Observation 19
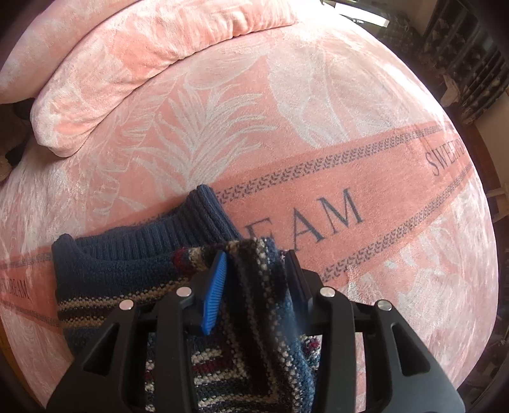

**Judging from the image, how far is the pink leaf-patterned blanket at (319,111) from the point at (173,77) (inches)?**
9.4

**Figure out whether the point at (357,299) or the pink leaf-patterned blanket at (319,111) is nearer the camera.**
point at (357,299)

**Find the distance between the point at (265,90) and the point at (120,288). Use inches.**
11.2

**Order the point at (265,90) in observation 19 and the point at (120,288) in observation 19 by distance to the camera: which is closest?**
point at (120,288) in observation 19

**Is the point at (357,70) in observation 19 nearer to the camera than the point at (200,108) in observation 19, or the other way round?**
point at (200,108) in observation 19

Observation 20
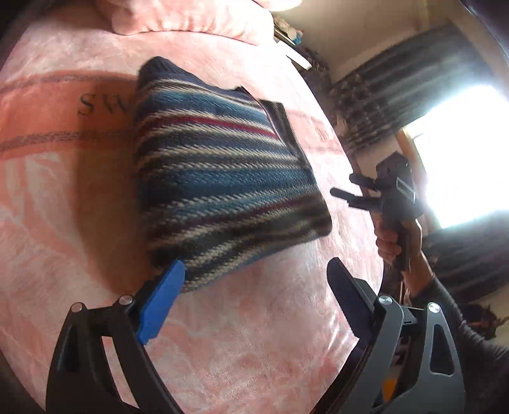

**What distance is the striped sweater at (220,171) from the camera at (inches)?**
6.8

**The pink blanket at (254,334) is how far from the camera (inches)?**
8.2

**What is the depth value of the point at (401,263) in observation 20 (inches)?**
10.3

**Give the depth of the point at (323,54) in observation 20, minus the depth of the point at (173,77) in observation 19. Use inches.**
57.7

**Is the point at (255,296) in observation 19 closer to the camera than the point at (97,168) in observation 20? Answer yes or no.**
Yes.

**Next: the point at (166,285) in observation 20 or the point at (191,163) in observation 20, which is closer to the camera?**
point at (166,285) in observation 20

